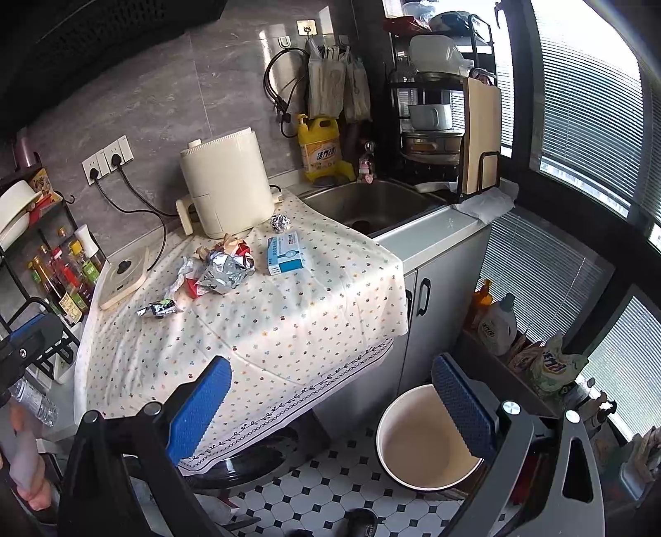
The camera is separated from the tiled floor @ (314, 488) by 840 millimeters.
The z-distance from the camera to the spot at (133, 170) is 541 millimeters.
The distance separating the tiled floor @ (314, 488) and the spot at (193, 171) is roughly 1228 millimeters.
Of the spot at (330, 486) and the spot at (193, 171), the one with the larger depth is the spot at (330, 486).
